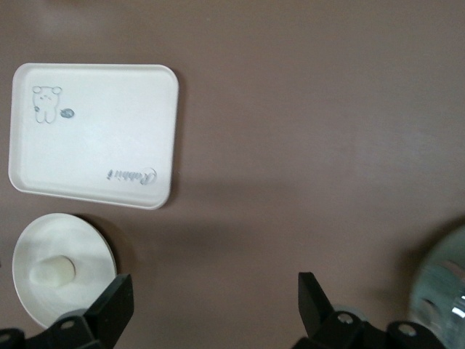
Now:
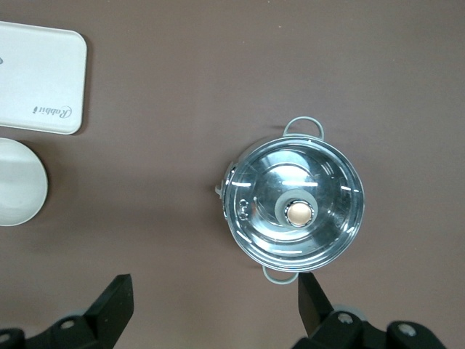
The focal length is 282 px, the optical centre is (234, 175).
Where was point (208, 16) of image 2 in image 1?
[363, 21]
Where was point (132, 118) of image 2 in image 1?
[243, 184]
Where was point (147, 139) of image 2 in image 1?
[267, 214]
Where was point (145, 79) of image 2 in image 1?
[263, 125]
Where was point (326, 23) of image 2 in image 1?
out of view
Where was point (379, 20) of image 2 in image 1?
out of view
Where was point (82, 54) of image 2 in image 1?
[172, 95]
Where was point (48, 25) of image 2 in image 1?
[129, 61]
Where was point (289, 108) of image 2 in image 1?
out of view
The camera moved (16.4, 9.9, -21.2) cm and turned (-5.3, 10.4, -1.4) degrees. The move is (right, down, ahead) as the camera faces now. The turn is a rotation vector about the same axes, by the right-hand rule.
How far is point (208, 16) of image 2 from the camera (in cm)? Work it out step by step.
Same point in image 1: (363, 21)
Lens distortion: small
Without the rotation = (363, 21) rotated by (5.3, -10.4, 1.4) degrees = (314, 0)
Shift in x = 314 − 208 = 106 px
Pixels from centre = 314 − 234 = 80 px
Depth = (focal length × move right − pixels from centre × move ahead) ÷ shift = (282 × 16.4 − 80 × (-21.2)) ÷ 106 = (4624.8 − (-1696)) ÷ 106 = 6320.8 ÷ 106 = 59.6 cm
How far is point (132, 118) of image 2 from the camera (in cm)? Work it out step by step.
Same point in image 1: (243, 184)
Lens distortion: small
Without the rotation = (243, 184) rotated by (5.3, -10.4, 1.4) degrees = (192, 157)
Shift in x = 192 − 132 = 60 px
Pixels from centre = 192 − 234 = -42 px
Depth = (focal length × move right − pixels from centre × move ahead) ÷ shift = (282 × 16.4 − (-42) × (-21.2)) ÷ 60 = (4624.8 − 890.4) ÷ 60 = 3734.4 ÷ 60 = 62.2 cm
